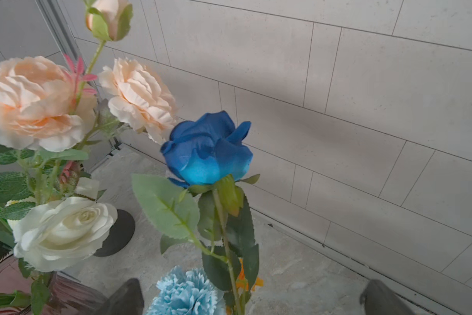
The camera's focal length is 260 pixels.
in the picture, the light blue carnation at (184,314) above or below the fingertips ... below
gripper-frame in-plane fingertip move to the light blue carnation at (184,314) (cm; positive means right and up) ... -5.4, -11.1
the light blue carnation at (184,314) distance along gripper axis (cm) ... 5.8
